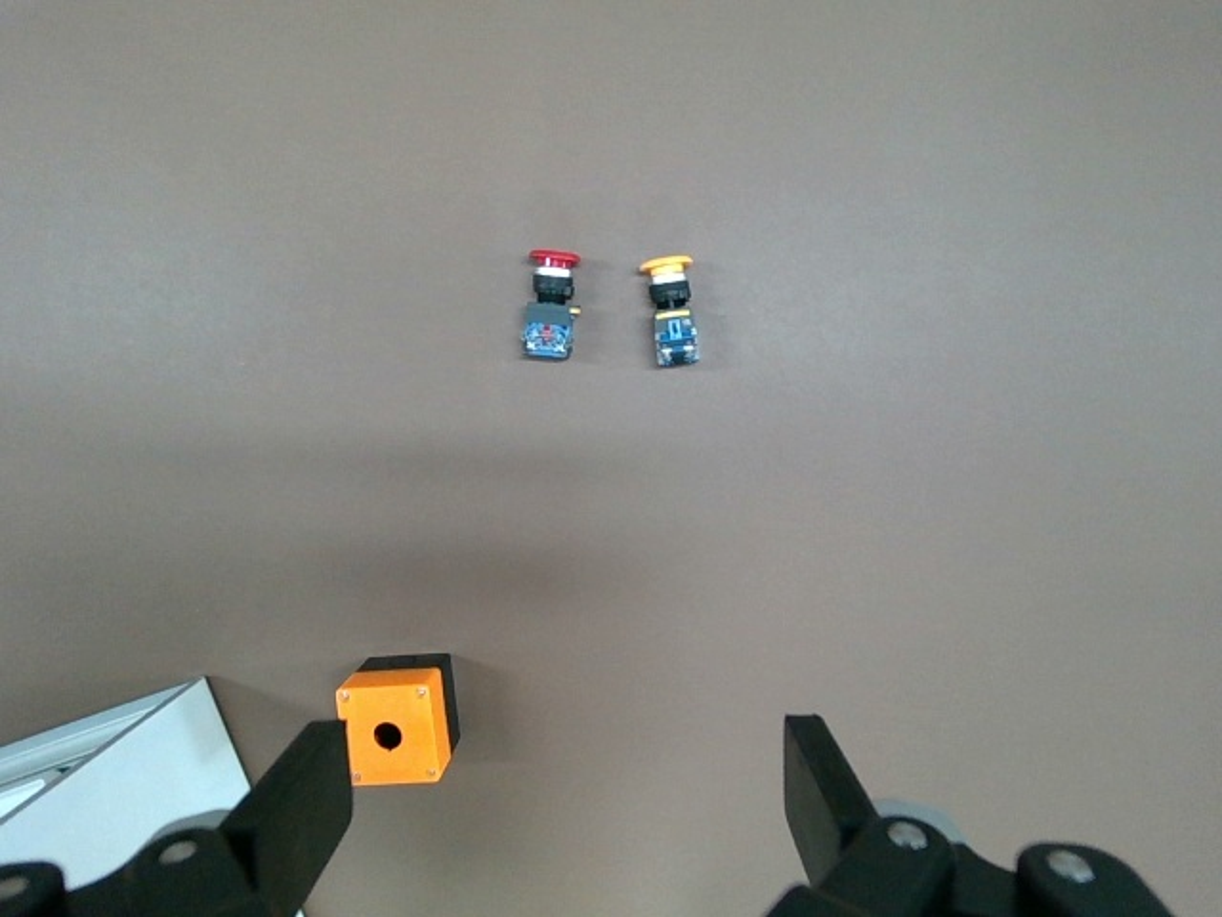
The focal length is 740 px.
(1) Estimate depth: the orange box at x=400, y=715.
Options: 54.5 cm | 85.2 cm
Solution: 54.5 cm
